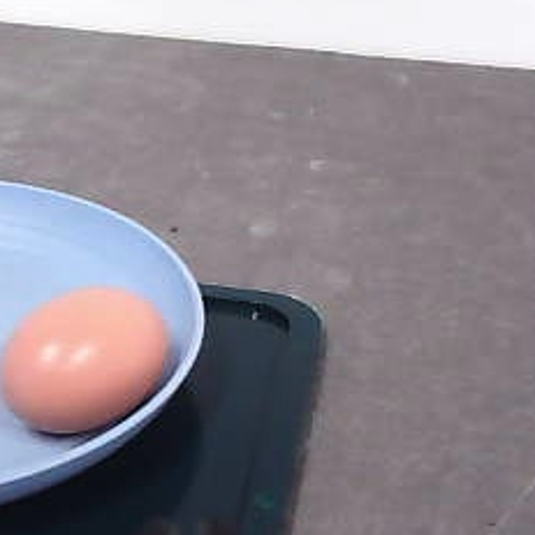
Question: Give me the width of the egg at (86, 357), please.
Answer: Around 0.051 meters

Question: Could you estimate how far the egg at (86, 357) is from the camera?
Answer: Around 0.319 meters

